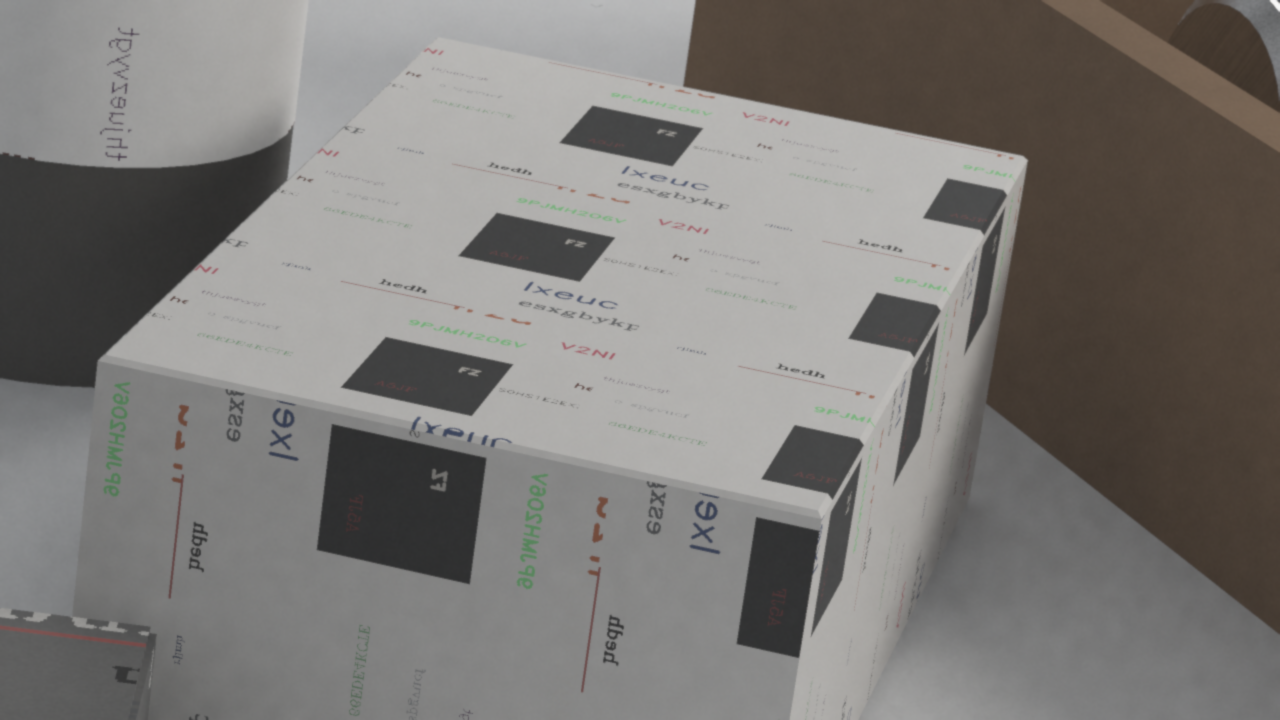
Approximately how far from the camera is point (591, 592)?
2.192 ft

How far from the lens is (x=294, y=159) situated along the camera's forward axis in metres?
0.952

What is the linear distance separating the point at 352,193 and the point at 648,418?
0.296 feet

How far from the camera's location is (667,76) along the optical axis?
3.390 ft

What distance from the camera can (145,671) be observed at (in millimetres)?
667

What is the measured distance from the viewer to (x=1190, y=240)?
2.681 ft

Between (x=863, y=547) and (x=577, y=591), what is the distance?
0.056 m

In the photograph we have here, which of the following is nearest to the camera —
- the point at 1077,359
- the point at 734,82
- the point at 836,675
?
the point at 836,675

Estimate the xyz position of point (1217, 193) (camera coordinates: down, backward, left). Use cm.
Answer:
(-2.8, -80.9, -9.6)

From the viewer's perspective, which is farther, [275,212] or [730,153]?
[730,153]

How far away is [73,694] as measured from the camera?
655mm

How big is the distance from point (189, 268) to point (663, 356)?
0.493ft

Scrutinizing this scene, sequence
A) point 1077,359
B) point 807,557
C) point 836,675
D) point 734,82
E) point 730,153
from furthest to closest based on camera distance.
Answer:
point 734,82
point 1077,359
point 730,153
point 836,675
point 807,557

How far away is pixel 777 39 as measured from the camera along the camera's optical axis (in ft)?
3.092

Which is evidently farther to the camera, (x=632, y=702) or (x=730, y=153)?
(x=730, y=153)

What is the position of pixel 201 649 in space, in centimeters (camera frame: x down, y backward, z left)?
(4.1, -68.5, 6.2)

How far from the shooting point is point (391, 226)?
0.738 metres

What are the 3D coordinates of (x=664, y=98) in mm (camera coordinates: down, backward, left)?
(-44, -814, -4)

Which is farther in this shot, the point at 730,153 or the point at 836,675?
the point at 730,153

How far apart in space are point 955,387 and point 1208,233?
6.1 cm

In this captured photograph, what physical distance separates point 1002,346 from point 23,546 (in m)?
0.197

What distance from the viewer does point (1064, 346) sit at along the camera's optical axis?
85.4 cm

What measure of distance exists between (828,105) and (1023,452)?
98mm
